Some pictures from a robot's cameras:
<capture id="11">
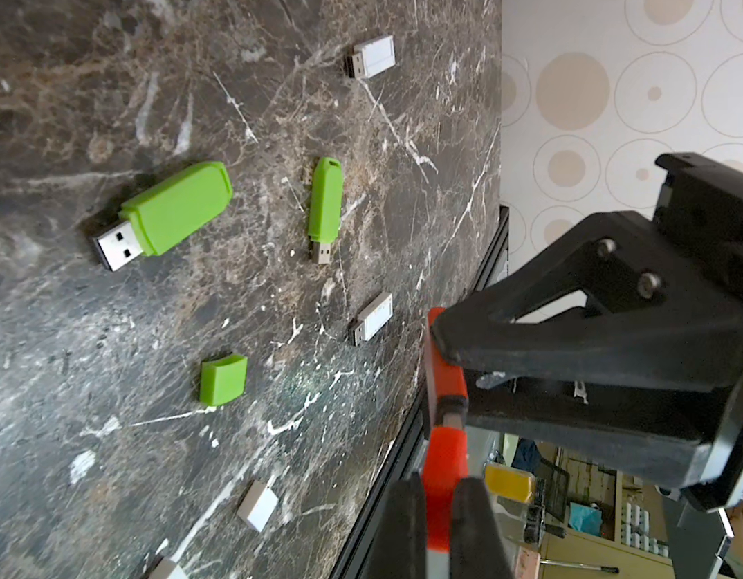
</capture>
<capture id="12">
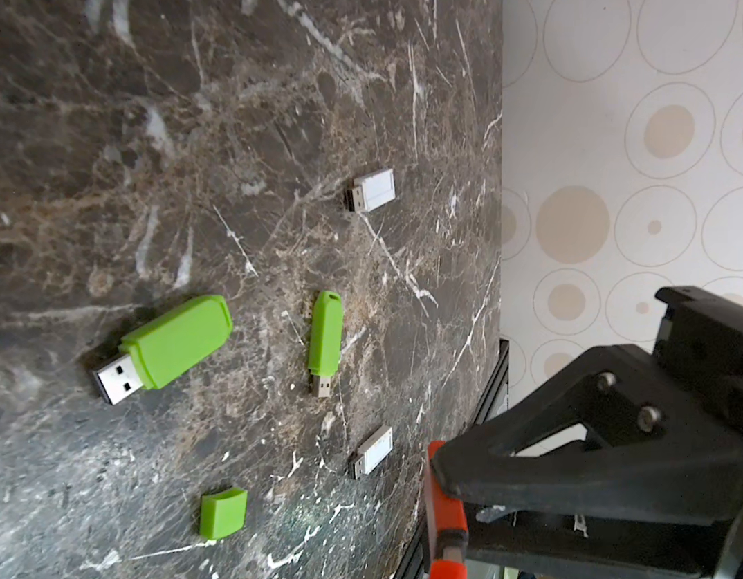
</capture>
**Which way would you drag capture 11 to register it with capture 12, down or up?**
down

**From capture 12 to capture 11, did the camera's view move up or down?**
down

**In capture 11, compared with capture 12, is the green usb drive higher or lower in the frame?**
higher

